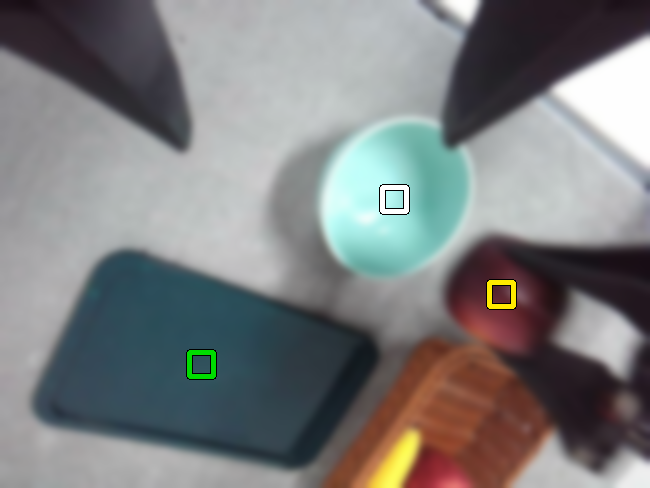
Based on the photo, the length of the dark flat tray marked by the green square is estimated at 0.27 m.
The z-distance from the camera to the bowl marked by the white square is 0.38 m.
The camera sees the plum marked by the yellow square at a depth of 0.20 m.
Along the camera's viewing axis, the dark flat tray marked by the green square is 0.39 m out.
